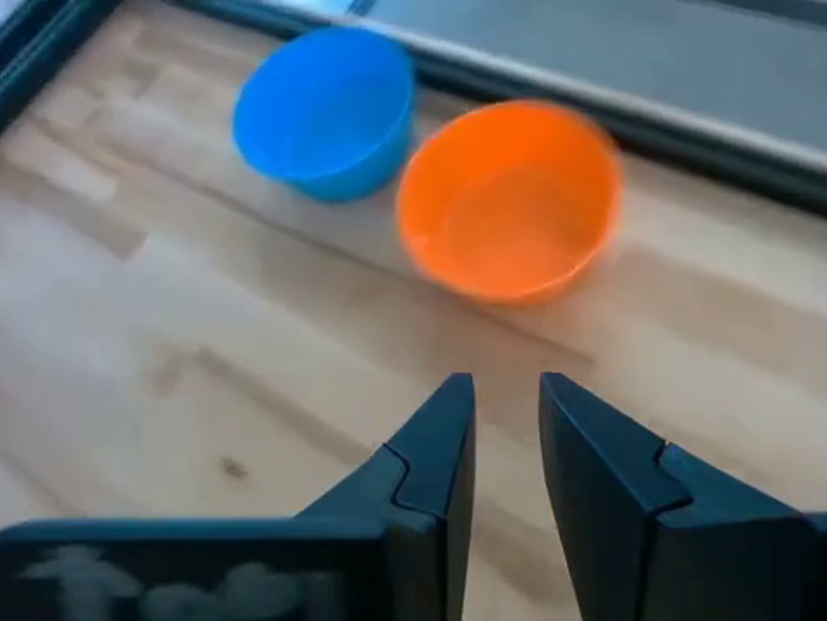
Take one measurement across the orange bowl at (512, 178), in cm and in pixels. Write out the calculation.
Physical span ≈ 11.9 cm
Edge pixels: (397, 200), (619, 200)
Span in pixels = 619 − 397 = 222 px
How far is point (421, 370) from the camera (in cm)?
32.1
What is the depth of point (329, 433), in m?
0.318
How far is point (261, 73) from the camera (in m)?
0.371
